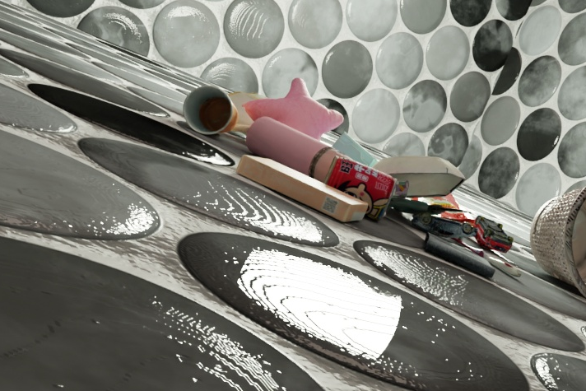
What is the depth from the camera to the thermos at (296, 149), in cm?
119.8
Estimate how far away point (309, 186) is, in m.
0.96
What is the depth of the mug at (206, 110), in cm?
125.7
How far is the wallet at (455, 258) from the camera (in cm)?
102.7
